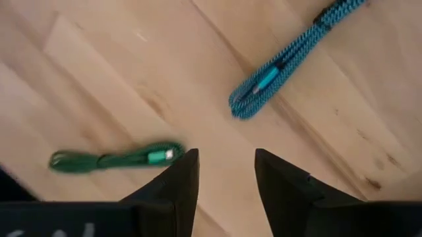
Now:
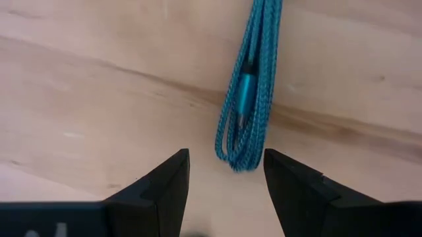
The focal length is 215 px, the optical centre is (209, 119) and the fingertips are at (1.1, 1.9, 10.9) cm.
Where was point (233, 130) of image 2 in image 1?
[248, 91]
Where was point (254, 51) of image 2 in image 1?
[289, 56]
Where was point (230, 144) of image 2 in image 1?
[240, 98]
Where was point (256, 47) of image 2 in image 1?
[291, 56]
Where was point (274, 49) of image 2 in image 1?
[298, 63]
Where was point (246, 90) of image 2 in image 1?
[271, 75]
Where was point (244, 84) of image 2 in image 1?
[271, 71]
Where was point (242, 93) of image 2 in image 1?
[267, 75]
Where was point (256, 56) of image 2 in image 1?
[287, 59]
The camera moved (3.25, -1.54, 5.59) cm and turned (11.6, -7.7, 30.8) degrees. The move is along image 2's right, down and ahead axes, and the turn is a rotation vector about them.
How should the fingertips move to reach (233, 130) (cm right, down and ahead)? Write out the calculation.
Same point in image 1: (248, 91)
Lens distortion: small
With the camera's turn undone = (248, 91) rotated by (-11.6, 7.7, -30.8) degrees = (268, 109)
Parallax in x = 268 - 233 = 35 px
Pixels from centre = 268 - 209 = 59 px
Depth = (focal length · move right - pixels from centre · move ahead) / parallax = (215 · 3.25 - 59 · 5.59) / 35 = (698.75 - 329.81) / 35 = 368.94 / 35 = 10.5 cm
Right of the camera = (x - centre x) · depth / focal length = (233 - 209) · 10.5 / 215 = 1.2 cm
Down from the camera = (y - centre y) · depth / focal length = (130 - 119) · 10.5 / 215 = 0.5 cm
From the fingertips = (right, down, depth) - fingertips = (1.2, 0.5, 10.5) - (1.1, 1.9, 10.9) = (0.1, -1.4, -0.4) cm
Would the fingertips close on that exact spot? maybe
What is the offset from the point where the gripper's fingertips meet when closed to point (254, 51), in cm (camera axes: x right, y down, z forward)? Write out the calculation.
Same point in image 1: (289, 56)
Lens distortion: small
With the camera's turn undone = (289, 56) rotated by (-11.6, 7.7, -30.8) degrees = (284, 59)
Parallax in x = 284 - 254 = 30 px
Pixels from centre = 284 - 209 = 75 px
Depth = (focal length · move right - pixels from centre · move ahead) / parallax = (215 · 3.25 - 75 · 5.59) / 30 = (698.75 - 419.25) / 30 = 279.5 / 30 = 9.3 cm
Right of the camera = (x - centre x) · depth / focal length = (254 - 209) · 9.3 / 215 = 1.9 cm
Down from the camera = (y - centre y) · depth / focal length = (51 - 119) · 9.3 / 215 = -2.9 cm
From the fingertips = (right, down, depth) - fingertips = (1.9, -2.9, 9.3) - (1.1, 1.9, 10.9) = (0.8, -4.8, -1.6) cm
Would the fingertips close on that exact spot? no
